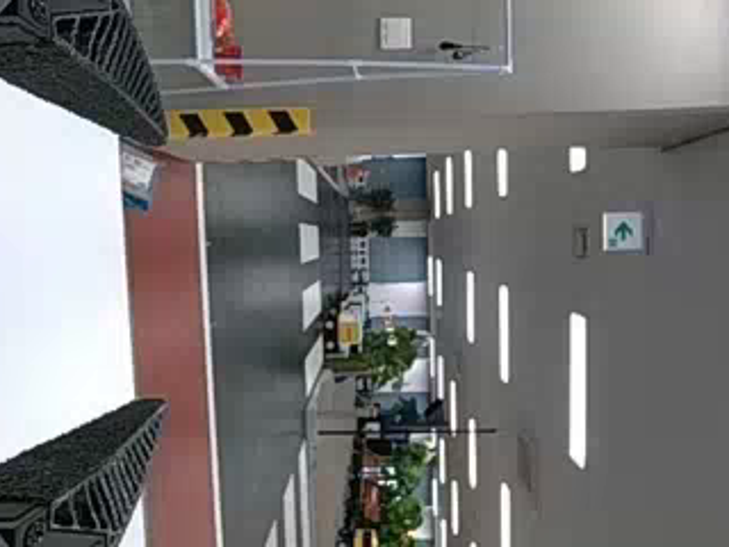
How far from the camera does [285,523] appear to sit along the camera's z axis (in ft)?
16.730

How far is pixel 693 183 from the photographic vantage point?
253.2 centimetres

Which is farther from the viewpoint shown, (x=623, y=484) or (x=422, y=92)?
(x=623, y=484)

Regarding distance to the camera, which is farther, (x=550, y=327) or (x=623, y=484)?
(x=550, y=327)

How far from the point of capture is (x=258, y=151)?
8.368 feet

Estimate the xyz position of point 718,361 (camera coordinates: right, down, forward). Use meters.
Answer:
(1.727, 0.428, 2.393)

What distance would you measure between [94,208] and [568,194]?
4314mm

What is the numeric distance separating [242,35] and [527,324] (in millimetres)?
4474

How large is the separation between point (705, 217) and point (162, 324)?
2773 millimetres

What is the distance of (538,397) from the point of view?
522.5 centimetres

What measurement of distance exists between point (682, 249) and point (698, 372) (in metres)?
0.653

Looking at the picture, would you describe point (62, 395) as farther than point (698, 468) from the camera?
No

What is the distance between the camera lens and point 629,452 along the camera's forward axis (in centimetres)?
329.0

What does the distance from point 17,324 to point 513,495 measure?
6836mm

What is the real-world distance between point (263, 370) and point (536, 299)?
9.445 ft

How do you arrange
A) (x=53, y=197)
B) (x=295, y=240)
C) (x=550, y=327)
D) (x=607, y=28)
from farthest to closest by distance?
(x=295, y=240), (x=550, y=327), (x=607, y=28), (x=53, y=197)

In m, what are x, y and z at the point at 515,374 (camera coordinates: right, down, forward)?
(1.861, 1.247, 6.075)

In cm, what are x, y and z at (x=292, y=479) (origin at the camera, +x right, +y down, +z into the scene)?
(-81.6, 234.2, 559.1)

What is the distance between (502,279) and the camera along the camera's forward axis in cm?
663.7

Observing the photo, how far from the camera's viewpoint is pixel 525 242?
556.0 centimetres

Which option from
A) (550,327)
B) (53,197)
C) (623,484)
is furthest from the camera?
(550,327)

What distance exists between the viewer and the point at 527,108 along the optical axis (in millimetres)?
1998

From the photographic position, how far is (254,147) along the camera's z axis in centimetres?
246.7
